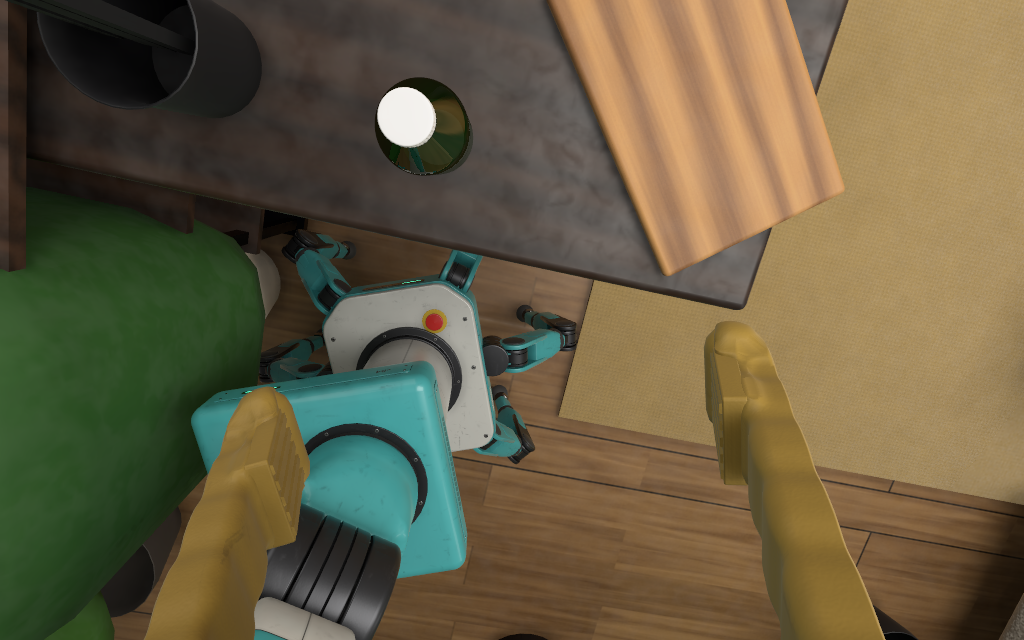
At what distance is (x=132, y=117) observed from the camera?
532 mm

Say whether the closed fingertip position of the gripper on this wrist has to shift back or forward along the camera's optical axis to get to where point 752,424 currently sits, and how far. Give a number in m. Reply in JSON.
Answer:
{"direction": "back", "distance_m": 0.049}

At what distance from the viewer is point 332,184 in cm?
55.6

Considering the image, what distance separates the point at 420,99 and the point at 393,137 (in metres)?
0.03

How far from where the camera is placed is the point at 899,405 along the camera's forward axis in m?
1.60

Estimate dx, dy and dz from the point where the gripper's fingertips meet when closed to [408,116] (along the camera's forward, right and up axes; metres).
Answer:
(0.161, -0.058, 0.147)

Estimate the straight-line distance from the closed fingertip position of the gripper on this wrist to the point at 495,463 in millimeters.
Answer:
1498

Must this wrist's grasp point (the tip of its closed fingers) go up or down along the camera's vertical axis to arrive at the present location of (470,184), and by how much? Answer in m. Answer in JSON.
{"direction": "up", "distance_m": 0.161}

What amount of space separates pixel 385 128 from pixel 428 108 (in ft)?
0.09

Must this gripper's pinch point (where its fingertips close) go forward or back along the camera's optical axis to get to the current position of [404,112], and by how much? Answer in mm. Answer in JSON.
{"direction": "forward", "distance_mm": 160}

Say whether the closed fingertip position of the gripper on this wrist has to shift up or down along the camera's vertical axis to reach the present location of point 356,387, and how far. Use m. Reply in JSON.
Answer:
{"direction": "down", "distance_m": 0.055}

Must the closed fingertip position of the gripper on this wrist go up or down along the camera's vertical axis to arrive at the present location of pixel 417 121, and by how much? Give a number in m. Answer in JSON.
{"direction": "up", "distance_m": 0.144}

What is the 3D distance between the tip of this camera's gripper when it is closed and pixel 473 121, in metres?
0.43

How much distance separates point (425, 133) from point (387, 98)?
0.096ft

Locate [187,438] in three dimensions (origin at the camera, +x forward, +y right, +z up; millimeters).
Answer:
(759, -440, -161)

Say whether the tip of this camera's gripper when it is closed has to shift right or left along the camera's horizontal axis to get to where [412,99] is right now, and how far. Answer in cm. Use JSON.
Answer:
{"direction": "left", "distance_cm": 5.6}

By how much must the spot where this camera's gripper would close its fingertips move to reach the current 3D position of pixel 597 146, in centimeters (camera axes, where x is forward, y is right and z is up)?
(38.1, 8.9, 19.7)

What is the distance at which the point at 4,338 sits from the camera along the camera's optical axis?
0.49 meters

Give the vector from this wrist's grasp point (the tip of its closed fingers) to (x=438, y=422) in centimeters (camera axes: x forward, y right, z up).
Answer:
(51.3, -8.7, -10.1)

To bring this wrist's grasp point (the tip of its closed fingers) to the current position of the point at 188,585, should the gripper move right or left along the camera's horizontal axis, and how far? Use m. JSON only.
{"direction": "left", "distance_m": 0.055}
